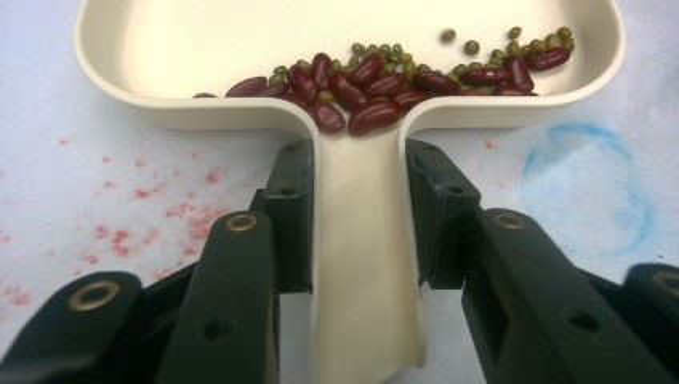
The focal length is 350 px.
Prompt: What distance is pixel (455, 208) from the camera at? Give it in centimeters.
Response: ~6.3 cm

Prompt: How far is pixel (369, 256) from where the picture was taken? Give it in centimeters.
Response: ~9.5 cm

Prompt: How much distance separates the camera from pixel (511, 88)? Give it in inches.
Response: ~4.3 in

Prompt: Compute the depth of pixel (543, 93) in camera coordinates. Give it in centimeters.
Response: ~11.4 cm

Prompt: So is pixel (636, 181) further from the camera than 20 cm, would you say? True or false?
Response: false

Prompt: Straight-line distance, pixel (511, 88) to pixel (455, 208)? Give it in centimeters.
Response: ~6.6 cm

